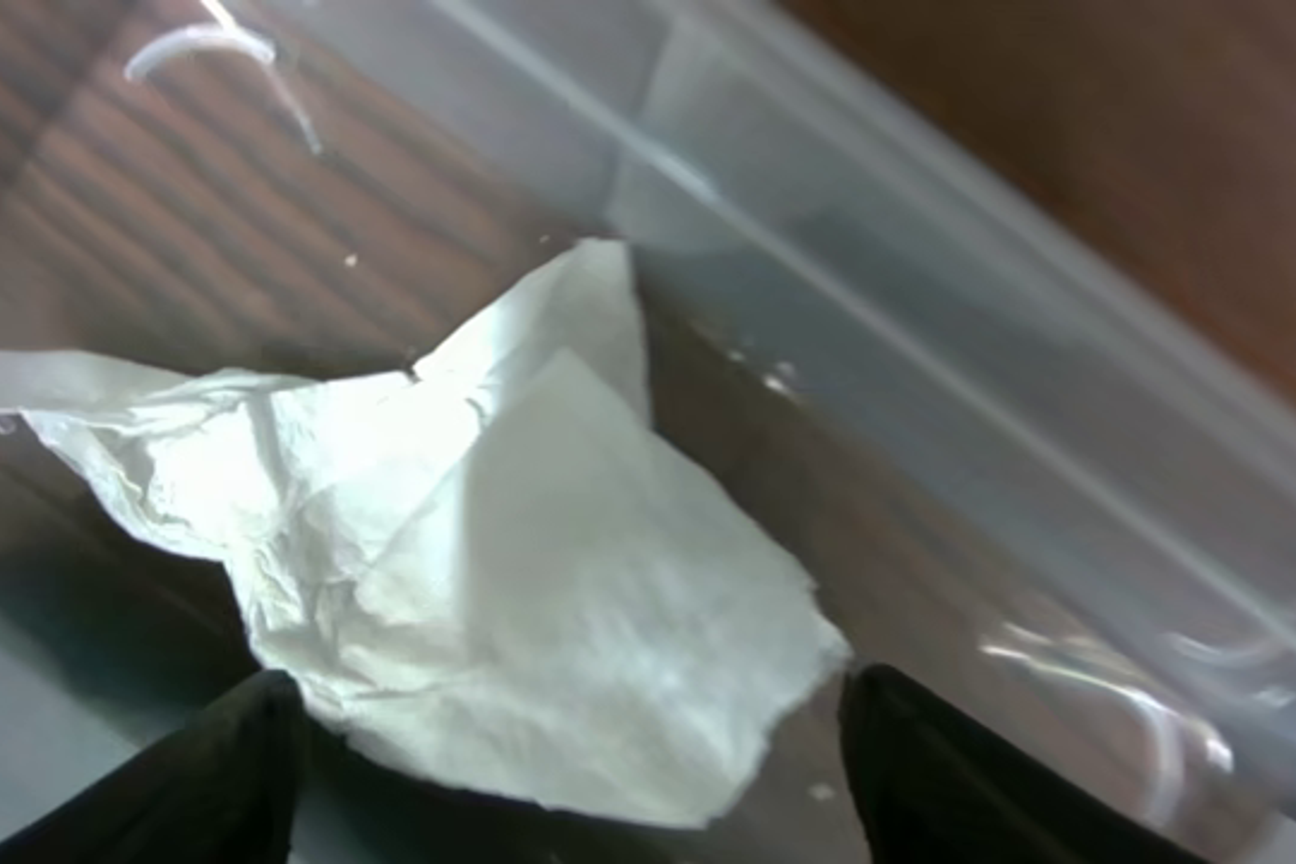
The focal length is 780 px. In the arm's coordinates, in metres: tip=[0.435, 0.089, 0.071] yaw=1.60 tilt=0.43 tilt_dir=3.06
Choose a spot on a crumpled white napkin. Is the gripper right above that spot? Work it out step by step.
Crumpled white napkin: pixel (498, 589)
Going straight down, the gripper lands at: (556, 604)
Error right in the image ≈ -0.011 m
Error up in the image ≈ 0.002 m
Image right, in the arm's axes = (cos(yaw), sin(yaw)) = (cos(1.60), sin(1.60)) = (-0.029, 1.000)
Image up, in the arm's axes = (-sin(yaw), cos(yaw)) = (-1.000, -0.029)
Move = error right · image right + error up · image up = -0.011 · (-0.029, 1.000) + 0.002 · (-1.000, -0.029) = (-0.002, -0.011) m
New position = tip + move = (0.435, 0.089) + (-0.002, -0.011) = (0.433, 0.078) m
Distance to move = √((-0.002)² + (-0.011)²) = 0.011 m
Lined up (within 0.02 m)? 0.011 < 0.02, so yes
